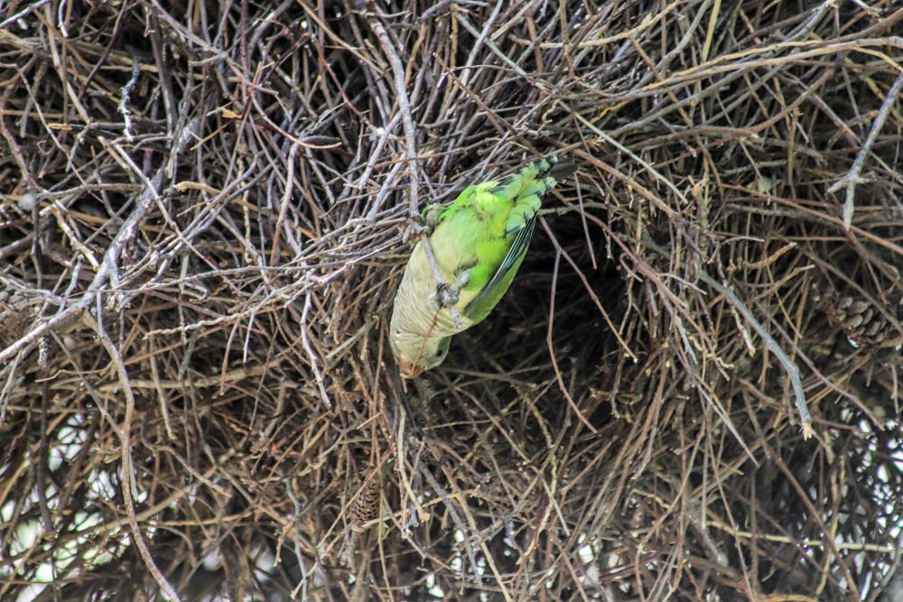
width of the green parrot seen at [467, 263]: 0.3 feet
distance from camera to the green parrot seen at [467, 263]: 4.0 feet
